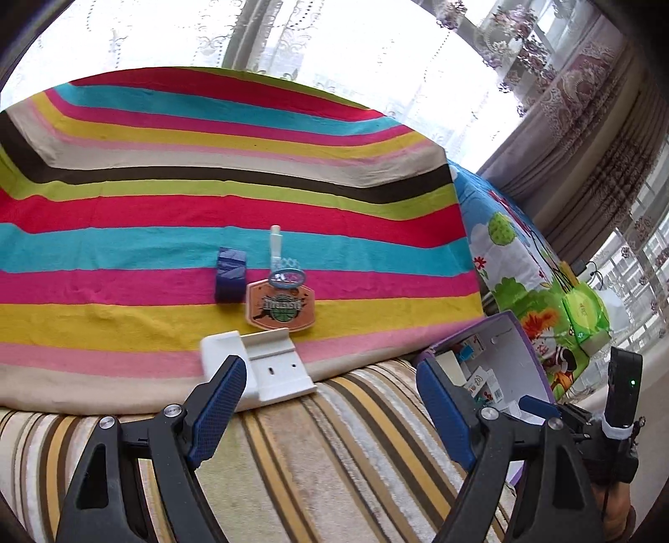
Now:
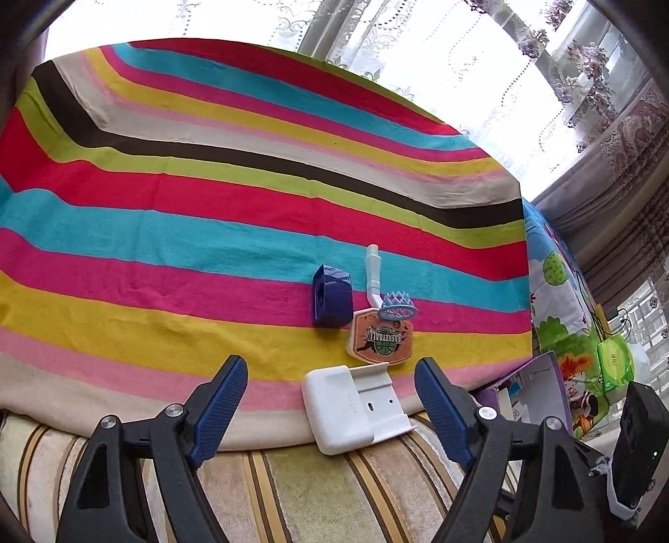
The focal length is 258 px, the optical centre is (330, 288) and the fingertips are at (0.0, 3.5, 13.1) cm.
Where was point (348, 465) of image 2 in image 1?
[240, 423]
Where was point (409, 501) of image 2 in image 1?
[298, 459]
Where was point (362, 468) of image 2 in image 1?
[253, 425]
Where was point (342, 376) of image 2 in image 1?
[230, 341]
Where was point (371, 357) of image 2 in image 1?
[268, 324]
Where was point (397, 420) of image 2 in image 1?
[297, 382]
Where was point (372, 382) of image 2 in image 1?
[273, 348]
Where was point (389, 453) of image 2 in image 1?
[284, 413]
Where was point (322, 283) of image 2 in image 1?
[219, 264]
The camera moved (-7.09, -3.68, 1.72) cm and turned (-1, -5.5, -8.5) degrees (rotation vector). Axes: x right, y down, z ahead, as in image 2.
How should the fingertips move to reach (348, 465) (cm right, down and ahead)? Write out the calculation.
In image 1: (240, 423)
Lens distortion: too large to triangulate
Estimated depth ~ 14.0 cm
Right of the camera ~ 1.2 cm
Down from the camera ~ 11.6 cm
Offset = (right, down, depth) - fingertips = (1.2, 11.6, 14.0) - (0.0, 3.5, 13.1) = (1.2, 8.1, 0.9) cm
Between the fingers? no
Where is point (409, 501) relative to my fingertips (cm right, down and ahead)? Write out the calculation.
In image 1: (298, 459)
Lens distortion: too large to triangulate
Estimated depth ~ 11.5 cm
Right of the camera ~ 5.0 cm
Down from the camera ~ 13.3 cm
Offset = (right, down, depth) - fingertips = (5.0, 13.3, 11.5) - (0.0, 3.5, 13.1) = (5.0, 9.8, -1.6) cm
Between the fingers? no
